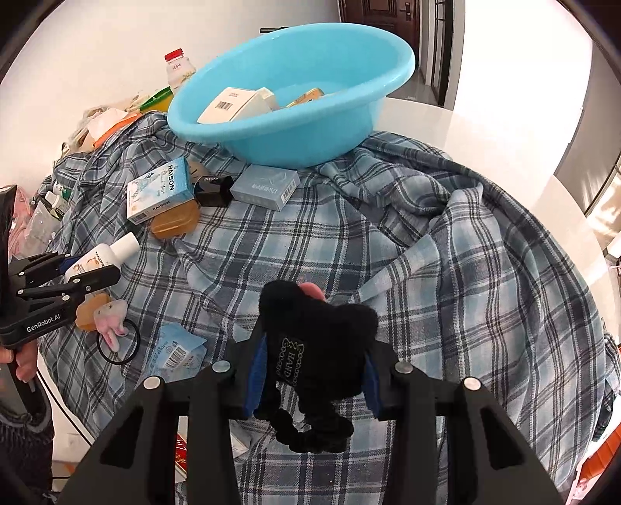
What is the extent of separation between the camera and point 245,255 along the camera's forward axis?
22.1cm

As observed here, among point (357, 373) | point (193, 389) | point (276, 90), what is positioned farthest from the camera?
point (276, 90)

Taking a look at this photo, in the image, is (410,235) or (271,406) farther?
(410,235)

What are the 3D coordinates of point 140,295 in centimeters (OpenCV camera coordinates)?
(-18.5, 3.8, 21.2)

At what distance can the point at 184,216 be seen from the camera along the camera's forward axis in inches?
9.13

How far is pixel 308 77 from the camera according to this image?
317mm

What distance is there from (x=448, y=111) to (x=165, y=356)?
0.573 metres

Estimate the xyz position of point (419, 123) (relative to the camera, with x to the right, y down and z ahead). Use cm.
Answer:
(18.6, -23.2, 32.3)

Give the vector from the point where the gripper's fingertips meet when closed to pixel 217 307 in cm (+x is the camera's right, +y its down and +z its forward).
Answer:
(-7.5, 0.1, 5.1)

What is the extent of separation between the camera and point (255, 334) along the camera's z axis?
3.89 inches

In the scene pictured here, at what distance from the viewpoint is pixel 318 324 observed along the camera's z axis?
0.309ft

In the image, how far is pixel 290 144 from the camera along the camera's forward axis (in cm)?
21.2

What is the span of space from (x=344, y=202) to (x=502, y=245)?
0.155 metres

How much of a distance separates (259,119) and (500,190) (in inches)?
8.89

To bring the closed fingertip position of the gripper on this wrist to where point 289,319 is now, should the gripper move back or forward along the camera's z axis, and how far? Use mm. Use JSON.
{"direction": "back", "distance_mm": 30}

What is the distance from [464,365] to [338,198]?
183 millimetres

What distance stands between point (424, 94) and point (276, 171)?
2.844 meters

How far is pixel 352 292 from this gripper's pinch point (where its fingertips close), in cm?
6.0

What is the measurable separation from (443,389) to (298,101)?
0.320 meters

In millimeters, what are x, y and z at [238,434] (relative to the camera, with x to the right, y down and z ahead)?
(-48, 117, 125)

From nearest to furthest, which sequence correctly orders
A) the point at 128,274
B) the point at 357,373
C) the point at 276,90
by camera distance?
the point at 357,373
the point at 128,274
the point at 276,90

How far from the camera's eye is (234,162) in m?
0.303

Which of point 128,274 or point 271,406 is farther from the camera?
point 128,274

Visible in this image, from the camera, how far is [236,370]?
0.076m

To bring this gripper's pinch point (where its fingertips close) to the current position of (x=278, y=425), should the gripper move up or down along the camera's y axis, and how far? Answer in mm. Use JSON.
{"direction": "down", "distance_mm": 47}

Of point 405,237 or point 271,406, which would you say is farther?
point 405,237

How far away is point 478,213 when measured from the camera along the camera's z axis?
0.567 ft
